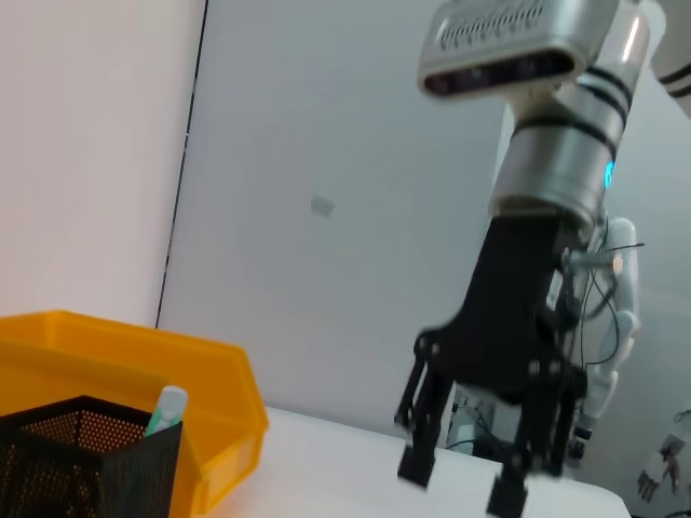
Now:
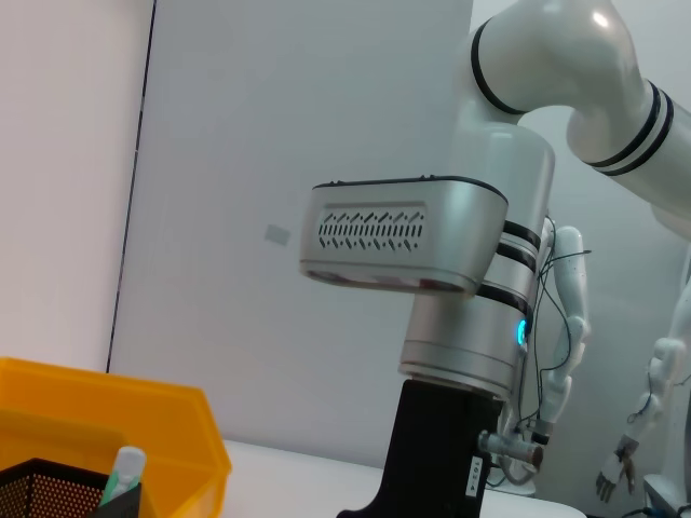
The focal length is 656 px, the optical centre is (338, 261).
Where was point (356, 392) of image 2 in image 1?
[394, 366]
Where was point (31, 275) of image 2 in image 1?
[86, 236]
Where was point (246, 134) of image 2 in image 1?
[295, 107]
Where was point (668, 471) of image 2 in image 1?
out of view
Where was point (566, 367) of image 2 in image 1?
[612, 361]
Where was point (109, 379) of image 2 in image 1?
[157, 334]
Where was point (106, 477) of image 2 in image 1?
[149, 415]
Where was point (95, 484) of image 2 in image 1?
[139, 421]
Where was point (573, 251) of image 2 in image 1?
[626, 244]
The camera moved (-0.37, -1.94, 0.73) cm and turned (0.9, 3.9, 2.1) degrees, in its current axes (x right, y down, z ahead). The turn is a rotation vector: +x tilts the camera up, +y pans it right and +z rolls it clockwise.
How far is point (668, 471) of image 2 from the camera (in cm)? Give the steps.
Match in image 1: out of view, so can't triangulate
Depth ≈ 257.2 cm
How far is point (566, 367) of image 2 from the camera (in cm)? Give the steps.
Match in image 1: (612, 361)
Lens distortion: small
Corrected for the turn = (612, 361) rotated by (-0.9, -3.9, -2.1) degrees = (565, 360)
Disparity in y = 360 − 367 = -7 px, too small to triangulate
Depth ≈ 226.2 cm
